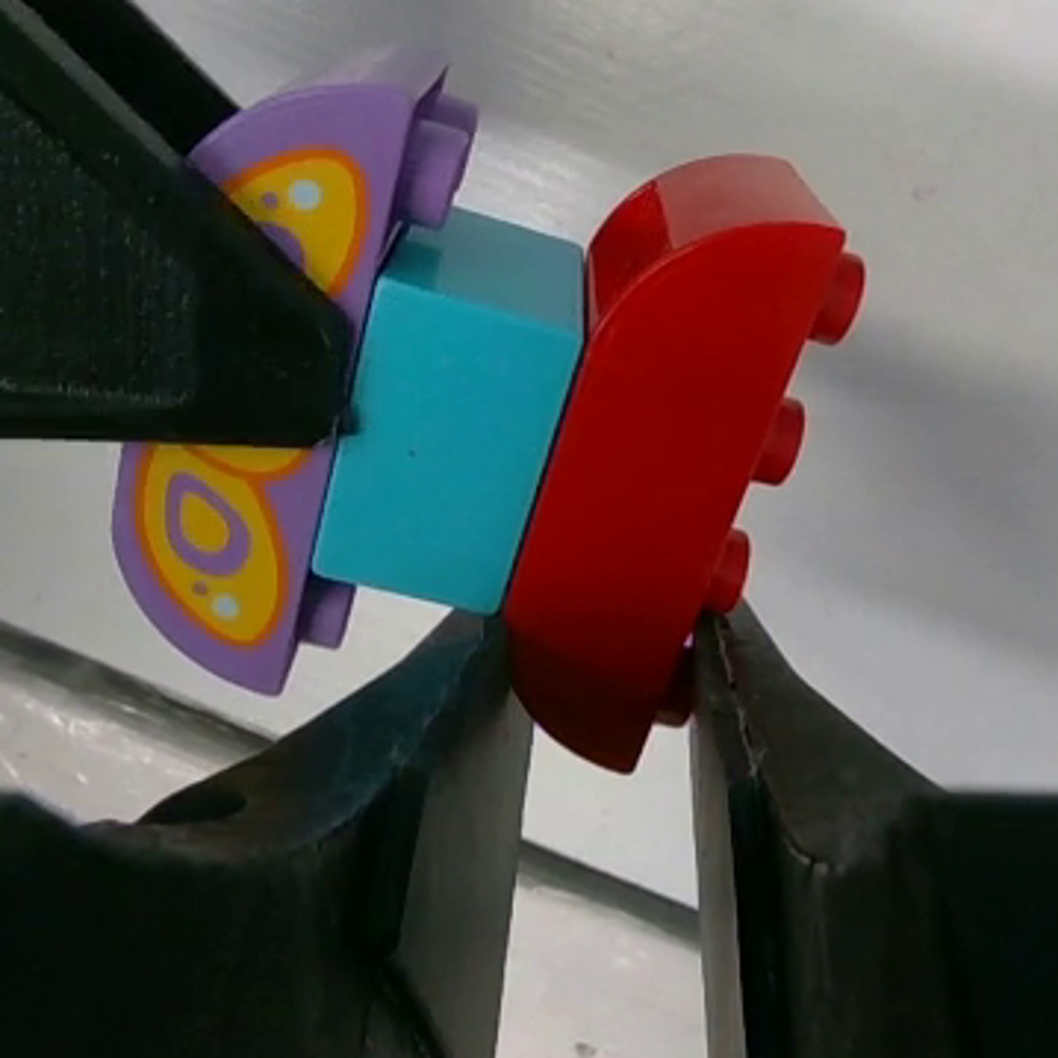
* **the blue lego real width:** 1.9 centimeters
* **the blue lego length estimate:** 4.0 centimeters
